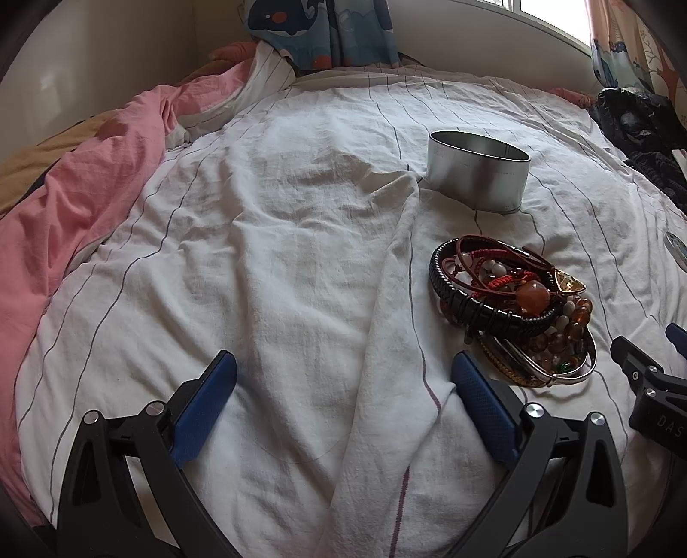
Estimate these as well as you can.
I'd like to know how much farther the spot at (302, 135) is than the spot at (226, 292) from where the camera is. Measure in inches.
Roughly 6.2 inches
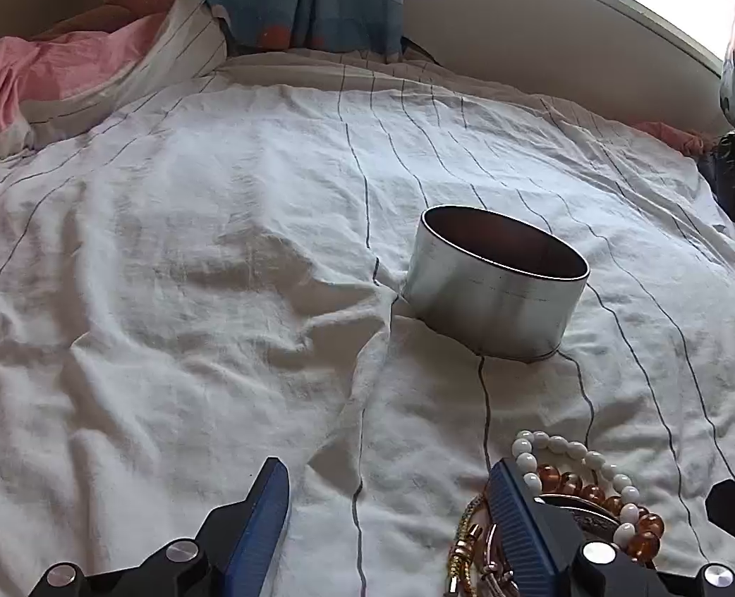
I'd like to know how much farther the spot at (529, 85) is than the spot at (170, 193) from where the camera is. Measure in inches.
Roughly 29.2 inches
